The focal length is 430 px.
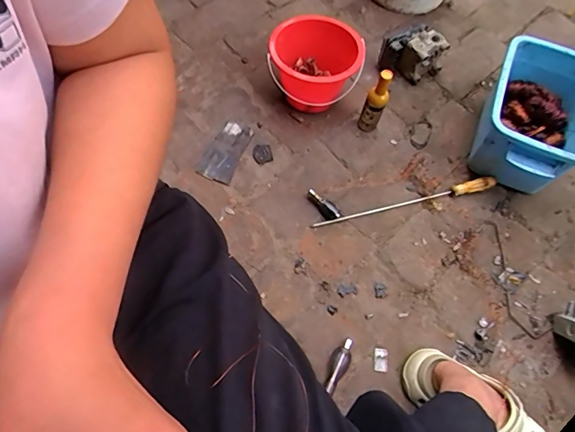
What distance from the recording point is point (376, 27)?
1118 mm

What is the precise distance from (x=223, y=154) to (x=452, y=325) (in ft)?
1.798

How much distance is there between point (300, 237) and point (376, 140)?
0.286 metres

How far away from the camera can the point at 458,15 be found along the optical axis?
1.142m

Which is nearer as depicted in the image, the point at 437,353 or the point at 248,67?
the point at 437,353

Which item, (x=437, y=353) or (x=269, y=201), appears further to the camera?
(x=269, y=201)

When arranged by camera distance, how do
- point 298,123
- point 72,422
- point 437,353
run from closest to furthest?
point 72,422 < point 437,353 < point 298,123

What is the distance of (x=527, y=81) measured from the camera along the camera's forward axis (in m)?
0.863

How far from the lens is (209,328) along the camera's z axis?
0.339 metres

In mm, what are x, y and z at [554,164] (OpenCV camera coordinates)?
(454, -88, 724)

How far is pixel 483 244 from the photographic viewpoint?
2.632 ft

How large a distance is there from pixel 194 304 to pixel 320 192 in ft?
1.733

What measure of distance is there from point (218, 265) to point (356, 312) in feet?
1.401

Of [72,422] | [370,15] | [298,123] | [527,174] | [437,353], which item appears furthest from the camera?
[370,15]

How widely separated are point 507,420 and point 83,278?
0.605 m

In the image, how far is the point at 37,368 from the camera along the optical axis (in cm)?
16.8

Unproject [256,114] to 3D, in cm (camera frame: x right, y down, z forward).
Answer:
(-6.9, -22.5, 95.5)

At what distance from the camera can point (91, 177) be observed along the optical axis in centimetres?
23.2

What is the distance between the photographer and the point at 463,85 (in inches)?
40.20

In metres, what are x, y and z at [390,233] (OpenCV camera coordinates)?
(0.198, 0.034, 0.821)

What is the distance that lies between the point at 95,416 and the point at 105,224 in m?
0.099

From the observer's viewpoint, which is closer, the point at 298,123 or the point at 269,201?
the point at 269,201

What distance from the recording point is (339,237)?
82.6 centimetres
